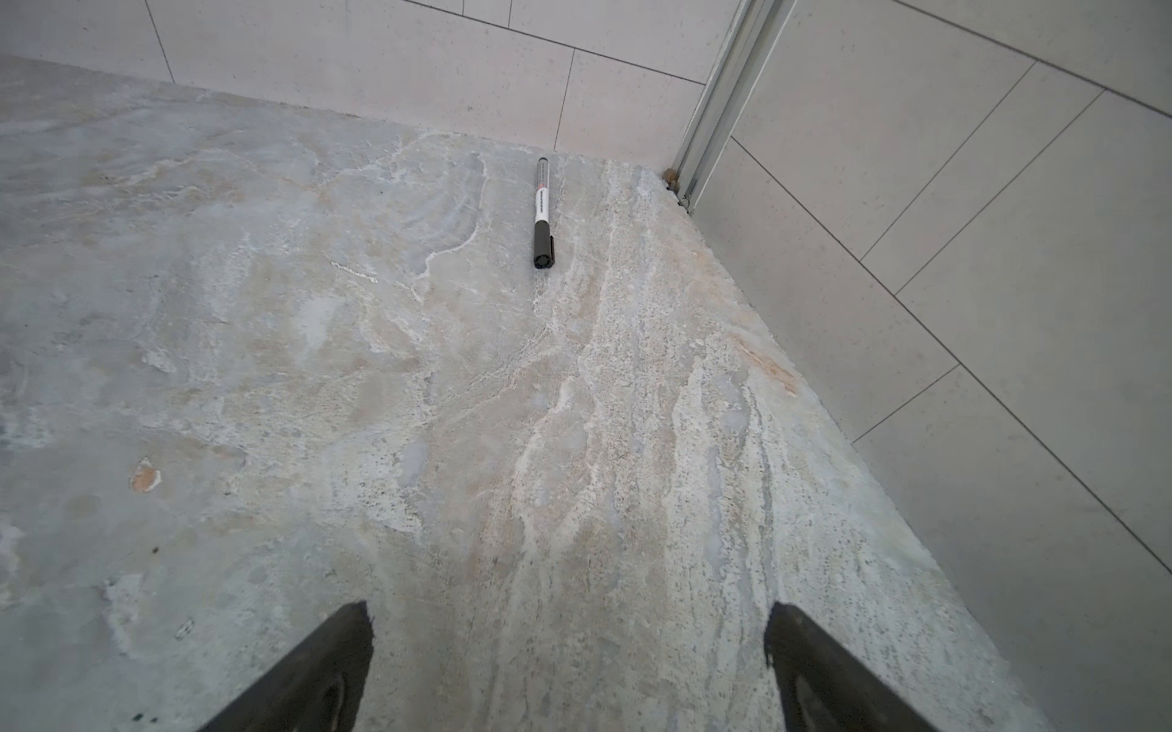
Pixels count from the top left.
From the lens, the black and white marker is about 27.7 centimeters away.
